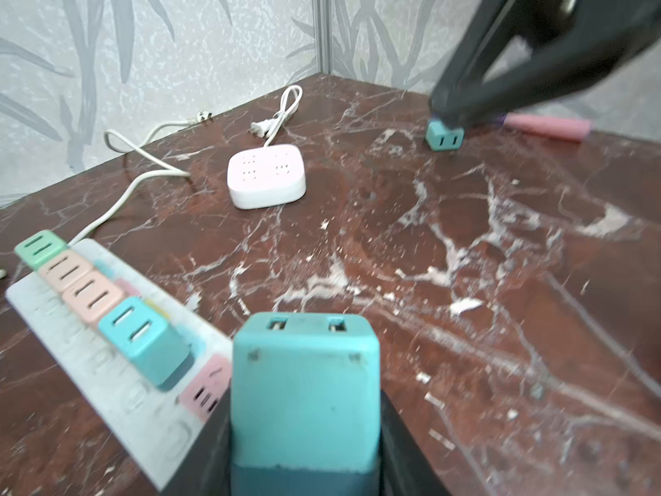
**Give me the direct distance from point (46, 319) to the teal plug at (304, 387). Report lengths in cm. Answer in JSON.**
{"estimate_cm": 26.5}

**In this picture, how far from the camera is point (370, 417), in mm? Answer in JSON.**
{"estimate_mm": 72}

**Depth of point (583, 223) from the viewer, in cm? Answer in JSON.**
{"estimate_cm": 30.8}

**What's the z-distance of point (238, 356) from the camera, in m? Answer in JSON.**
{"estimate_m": 0.071}

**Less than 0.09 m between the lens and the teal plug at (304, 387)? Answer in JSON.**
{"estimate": true}

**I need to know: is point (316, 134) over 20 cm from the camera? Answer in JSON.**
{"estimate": true}

